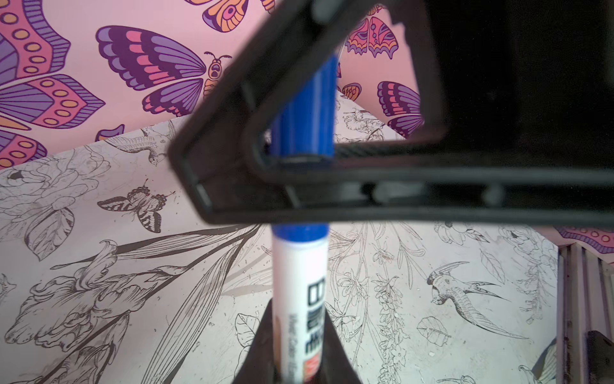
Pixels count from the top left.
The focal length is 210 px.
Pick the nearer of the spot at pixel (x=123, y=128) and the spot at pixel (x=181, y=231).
spot at pixel (x=181, y=231)
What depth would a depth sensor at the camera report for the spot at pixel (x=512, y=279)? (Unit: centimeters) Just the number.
38.2
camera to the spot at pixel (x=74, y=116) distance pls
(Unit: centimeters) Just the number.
33.5
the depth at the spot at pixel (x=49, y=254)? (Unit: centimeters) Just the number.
25.4
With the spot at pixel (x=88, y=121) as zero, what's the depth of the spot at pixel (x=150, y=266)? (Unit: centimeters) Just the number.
-8.0
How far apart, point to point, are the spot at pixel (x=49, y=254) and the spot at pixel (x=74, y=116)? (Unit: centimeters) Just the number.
20.3
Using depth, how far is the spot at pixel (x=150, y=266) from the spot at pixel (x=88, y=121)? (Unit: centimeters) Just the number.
26.1
